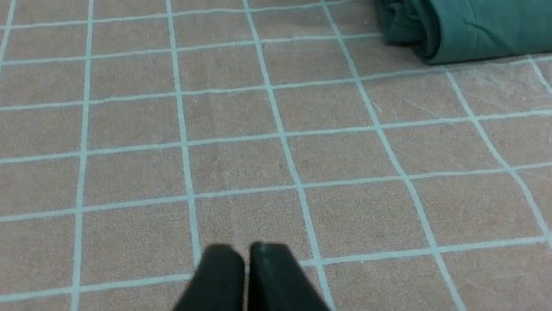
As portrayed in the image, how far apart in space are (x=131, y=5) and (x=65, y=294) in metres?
0.215

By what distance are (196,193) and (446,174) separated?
4.55 inches

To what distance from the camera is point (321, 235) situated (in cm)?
30.0

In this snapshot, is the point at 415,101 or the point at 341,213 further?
the point at 415,101

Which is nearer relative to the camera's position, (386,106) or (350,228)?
(350,228)

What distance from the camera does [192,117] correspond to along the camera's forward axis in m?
0.354

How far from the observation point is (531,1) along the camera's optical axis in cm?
38.9

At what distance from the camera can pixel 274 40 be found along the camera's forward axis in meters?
0.406

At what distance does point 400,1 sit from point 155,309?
0.753 feet

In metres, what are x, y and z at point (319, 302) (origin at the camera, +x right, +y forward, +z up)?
(0.006, 0.093, -0.019)

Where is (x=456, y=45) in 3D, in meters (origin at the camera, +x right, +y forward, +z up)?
(0.096, 0.380, 0.059)

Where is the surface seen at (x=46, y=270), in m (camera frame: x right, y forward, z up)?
(-0.092, 0.280, -0.046)

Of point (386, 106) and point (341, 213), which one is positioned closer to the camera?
point (341, 213)

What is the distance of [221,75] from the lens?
381mm

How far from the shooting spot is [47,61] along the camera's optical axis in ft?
1.259

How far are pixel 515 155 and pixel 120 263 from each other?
0.190m

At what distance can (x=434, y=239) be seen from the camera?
0.987 ft

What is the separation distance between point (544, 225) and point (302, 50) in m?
0.160

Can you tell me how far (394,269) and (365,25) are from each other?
7.15 inches

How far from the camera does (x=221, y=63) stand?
38.8 cm

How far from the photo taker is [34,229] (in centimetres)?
29.5

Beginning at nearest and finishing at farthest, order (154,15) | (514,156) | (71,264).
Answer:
(71,264), (514,156), (154,15)

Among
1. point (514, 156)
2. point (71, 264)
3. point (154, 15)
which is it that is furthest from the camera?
point (154, 15)
